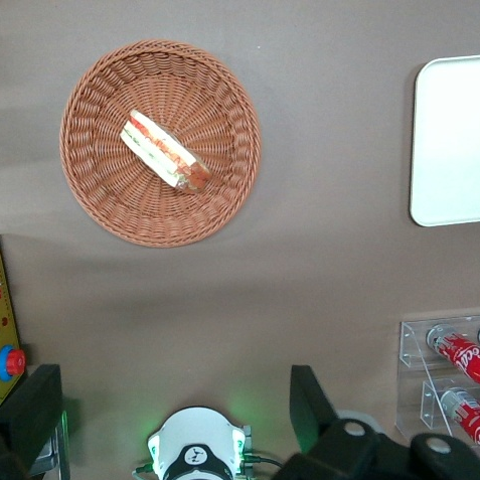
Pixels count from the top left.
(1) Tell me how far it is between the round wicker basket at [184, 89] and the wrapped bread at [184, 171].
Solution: Around 15.9 cm.
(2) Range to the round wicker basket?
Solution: The depth is 58.9 cm.
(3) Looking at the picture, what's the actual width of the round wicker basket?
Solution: Somewhere near 28.8 cm.
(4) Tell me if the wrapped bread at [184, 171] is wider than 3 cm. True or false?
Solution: True.
